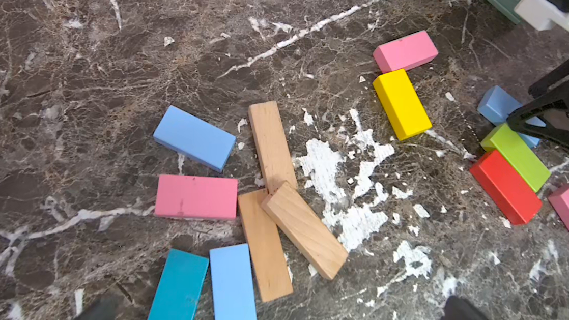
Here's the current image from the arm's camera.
### the light blue brick at x=183, y=133 how wide
Answer in cm.
3.0

### Actual length of the light blue brick at x=183, y=133, please. Answer in cm.
6.1

### How far is the yellow brick at x=394, y=87 from the light blue brick at x=183, y=133 (cm)?
19.6

